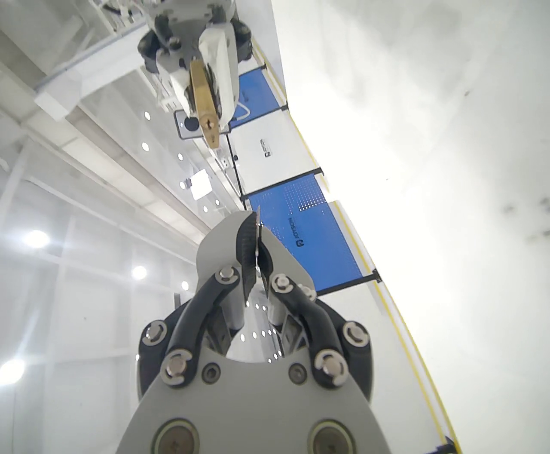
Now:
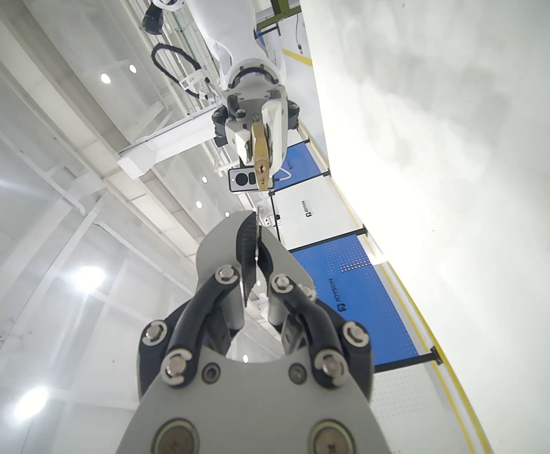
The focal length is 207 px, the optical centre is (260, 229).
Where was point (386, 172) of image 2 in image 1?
[343, 112]
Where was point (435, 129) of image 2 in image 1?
[396, 67]
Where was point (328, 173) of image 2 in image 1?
[286, 107]
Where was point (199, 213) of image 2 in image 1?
[148, 157]
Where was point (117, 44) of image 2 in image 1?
out of view
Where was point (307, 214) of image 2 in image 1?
[266, 154]
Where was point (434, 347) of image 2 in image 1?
[375, 269]
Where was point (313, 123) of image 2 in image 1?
[269, 44]
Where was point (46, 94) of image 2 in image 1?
out of view
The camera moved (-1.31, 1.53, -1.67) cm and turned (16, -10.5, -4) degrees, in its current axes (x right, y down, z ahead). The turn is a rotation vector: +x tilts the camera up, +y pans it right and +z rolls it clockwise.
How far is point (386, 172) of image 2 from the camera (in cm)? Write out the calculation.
In image 1: (343, 112)
Lens distortion: small
Corrected for the turn = (343, 112) rotated by (-16, 10.5, 4) degrees = (385, 179)
Parallax in y = 179 - 172 = 7 px, too small to triangulate
Depth ≈ 35.6 cm
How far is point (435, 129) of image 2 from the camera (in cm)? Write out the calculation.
In image 1: (396, 67)
Lens distortion: too large to triangulate
Depth ≈ 21.1 cm
